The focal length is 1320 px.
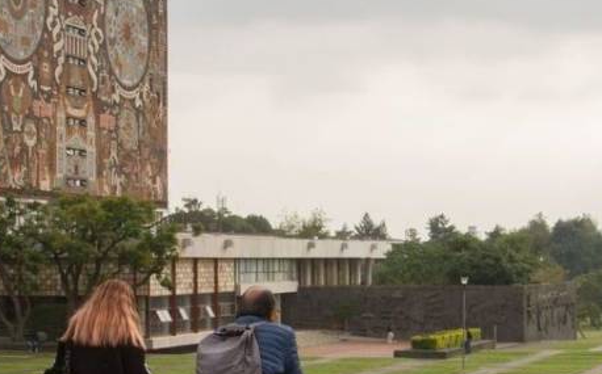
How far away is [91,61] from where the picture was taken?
56.8m

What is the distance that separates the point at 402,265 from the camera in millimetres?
77676

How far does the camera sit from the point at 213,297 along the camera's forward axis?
59670mm

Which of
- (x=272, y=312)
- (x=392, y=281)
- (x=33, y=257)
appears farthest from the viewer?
(x=392, y=281)

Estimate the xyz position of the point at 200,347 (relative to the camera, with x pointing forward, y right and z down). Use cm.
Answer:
(575, -44, 70)

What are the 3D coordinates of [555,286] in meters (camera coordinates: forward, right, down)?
(71.71, 13.89, 5.45)

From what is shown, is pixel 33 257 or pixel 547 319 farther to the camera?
pixel 547 319

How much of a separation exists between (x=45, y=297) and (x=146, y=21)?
51.0 feet

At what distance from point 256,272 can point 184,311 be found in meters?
9.75

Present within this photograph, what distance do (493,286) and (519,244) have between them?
6.81m

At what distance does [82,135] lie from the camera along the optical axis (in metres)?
56.3

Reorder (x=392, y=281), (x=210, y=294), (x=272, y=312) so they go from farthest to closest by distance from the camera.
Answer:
1. (x=392, y=281)
2. (x=210, y=294)
3. (x=272, y=312)

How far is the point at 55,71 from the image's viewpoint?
5453 cm

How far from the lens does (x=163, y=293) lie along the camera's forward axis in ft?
179

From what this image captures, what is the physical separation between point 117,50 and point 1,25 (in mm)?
7996

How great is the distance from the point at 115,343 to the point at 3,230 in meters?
42.4

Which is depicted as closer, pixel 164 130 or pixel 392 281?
pixel 164 130

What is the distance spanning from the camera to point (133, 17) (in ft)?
198

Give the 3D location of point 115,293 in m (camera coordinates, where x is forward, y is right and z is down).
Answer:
(6.08, -0.85, 0.49)

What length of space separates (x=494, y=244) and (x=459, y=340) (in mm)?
15991

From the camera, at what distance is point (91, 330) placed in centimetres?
595

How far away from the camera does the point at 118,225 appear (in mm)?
47674

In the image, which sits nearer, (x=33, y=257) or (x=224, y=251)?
(x=33, y=257)
